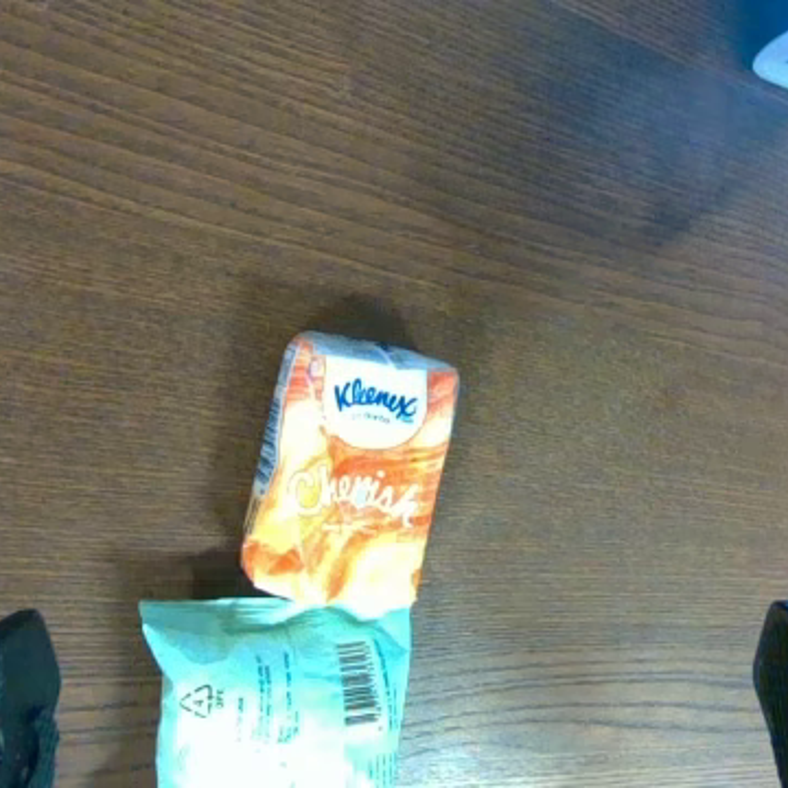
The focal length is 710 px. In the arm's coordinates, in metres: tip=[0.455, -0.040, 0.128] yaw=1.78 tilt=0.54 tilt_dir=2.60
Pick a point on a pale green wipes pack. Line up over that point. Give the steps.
Pale green wipes pack: pixel (285, 675)
Where the gripper would land: (248, 478)
Gap right in the picture ≈ 0.008 m
Gap up in the picture ≈ -0.054 m
Picture right, in the arm's axes = (cos(yaw), sin(yaw)) = (cos(1.78), sin(1.78)) = (-0.208, 0.978)
Picture up, in the arm's axes = (-sin(yaw), cos(yaw)) = (-0.978, -0.208)
Move = gap right × picture right + gap up × picture up = 0.008 × (-0.208, 0.978) + (-0.054) × (-0.978, -0.208) = (0.051, 0.019) m
Goal = tip + move = (0.455, -0.040) + (0.051, 0.019) = (0.506, -0.021) m
Length of the move = √(0.051² + 0.019²) = 0.054 m
Lined up before the move (within 0.02 m)? 0.054 ≥ 0.02, so no
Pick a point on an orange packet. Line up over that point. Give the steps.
Orange packet: pixel (357, 427)
Where the gripper would land: (248, 478)
Gap right in the picture ≈ 0.030 m
Gap up in the picture ≈ 0.016 m
Picture right, in the arm's axes = (cos(yaw), sin(yaw)) = (cos(1.78), sin(1.78)) = (-0.208, 0.978)
Picture up, in the arm's axes = (-sin(yaw), cos(yaw)) = (-0.978, -0.208)
Move = gap right × picture right + gap up × picture up = 0.030 × (-0.208, 0.978) + 0.016 × (-0.978, -0.208) = (-0.022, 0.026) m
Goal = tip + move = (0.455, -0.040) + (-0.022, 0.026) = (0.433, -0.014) m
Length of the move = √((-0.022)² + 0.026²) = 0.034 m
Lined up before the move (within 0.02 m)? 0.034 ≥ 0.02, so no
